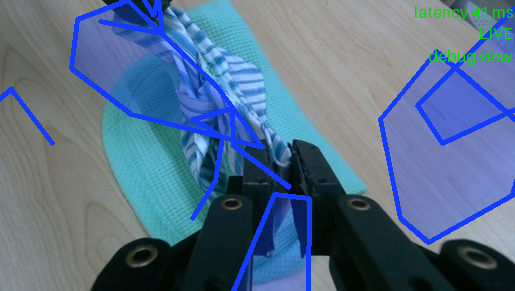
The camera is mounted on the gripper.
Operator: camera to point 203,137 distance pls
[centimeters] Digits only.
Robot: 11
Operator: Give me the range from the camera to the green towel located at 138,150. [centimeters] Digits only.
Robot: 16
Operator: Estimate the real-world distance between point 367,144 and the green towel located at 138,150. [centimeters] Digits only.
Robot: 16
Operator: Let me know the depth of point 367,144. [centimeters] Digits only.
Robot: 20
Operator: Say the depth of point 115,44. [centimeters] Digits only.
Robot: 20
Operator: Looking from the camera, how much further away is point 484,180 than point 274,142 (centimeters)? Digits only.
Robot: 11
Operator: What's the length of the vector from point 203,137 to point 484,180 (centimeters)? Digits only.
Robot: 23
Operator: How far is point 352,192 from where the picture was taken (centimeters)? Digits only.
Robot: 17
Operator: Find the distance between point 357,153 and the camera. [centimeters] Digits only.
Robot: 20
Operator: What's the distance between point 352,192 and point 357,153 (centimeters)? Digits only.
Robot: 4
